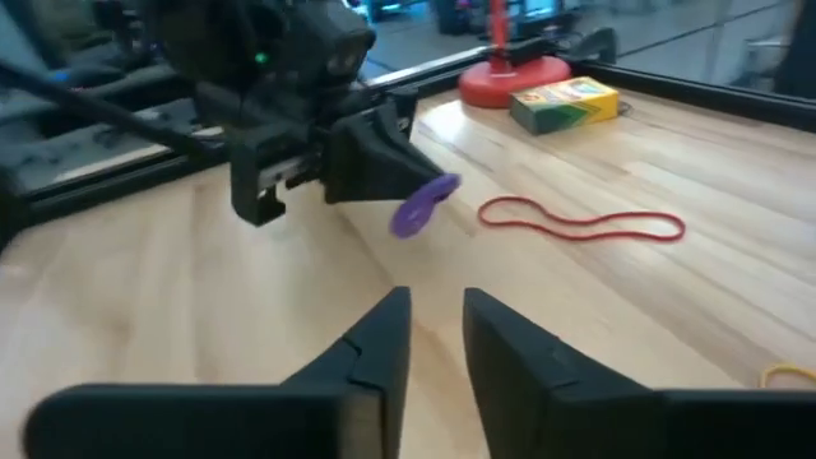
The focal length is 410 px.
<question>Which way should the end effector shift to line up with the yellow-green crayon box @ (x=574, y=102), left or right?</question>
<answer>right</answer>
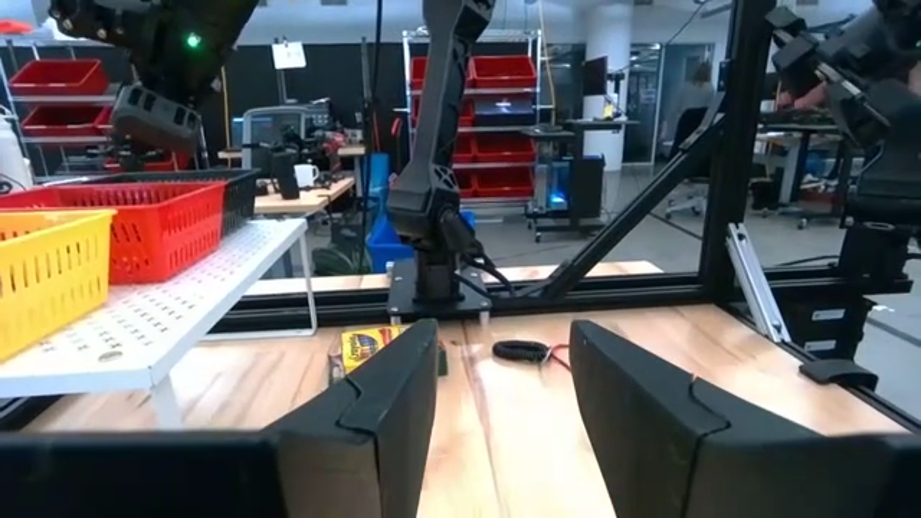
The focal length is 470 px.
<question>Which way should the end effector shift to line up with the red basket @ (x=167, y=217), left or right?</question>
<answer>left</answer>
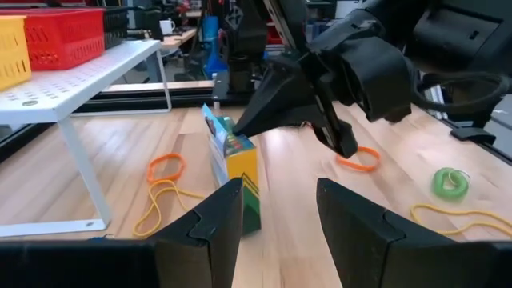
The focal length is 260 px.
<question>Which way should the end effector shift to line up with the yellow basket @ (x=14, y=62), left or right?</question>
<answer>left</answer>
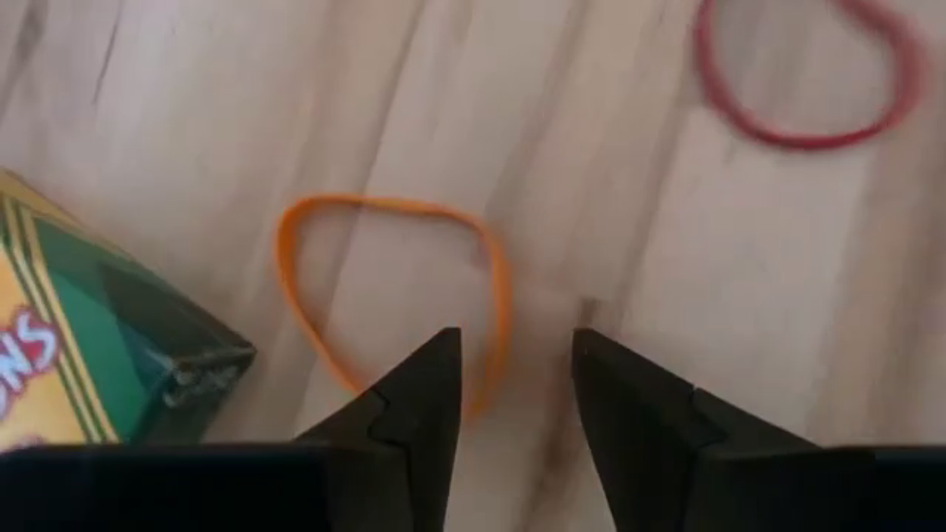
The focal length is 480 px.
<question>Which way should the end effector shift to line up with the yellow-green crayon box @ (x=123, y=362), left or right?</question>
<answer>left</answer>
